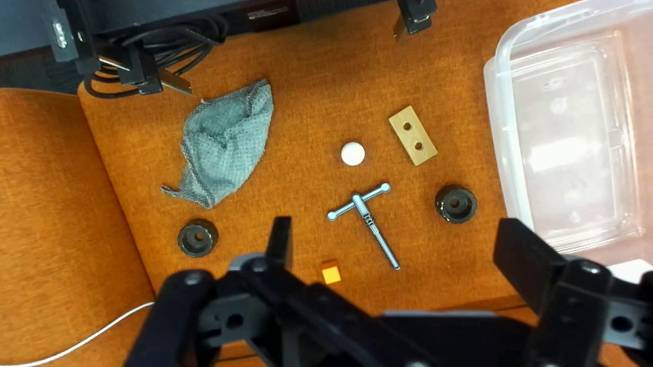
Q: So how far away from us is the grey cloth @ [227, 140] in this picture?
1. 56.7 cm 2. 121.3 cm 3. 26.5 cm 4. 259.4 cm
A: 1. 56.7 cm
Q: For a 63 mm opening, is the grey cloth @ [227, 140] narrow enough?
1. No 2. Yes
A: 1. No
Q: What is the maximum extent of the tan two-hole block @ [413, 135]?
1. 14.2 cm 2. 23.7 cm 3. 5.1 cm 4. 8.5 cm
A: 4. 8.5 cm
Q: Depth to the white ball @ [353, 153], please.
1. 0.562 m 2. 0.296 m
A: 1. 0.562 m
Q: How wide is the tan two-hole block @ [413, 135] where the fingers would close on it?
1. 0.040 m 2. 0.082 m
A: 1. 0.040 m
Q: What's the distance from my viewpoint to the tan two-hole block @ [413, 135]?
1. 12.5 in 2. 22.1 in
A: 2. 22.1 in
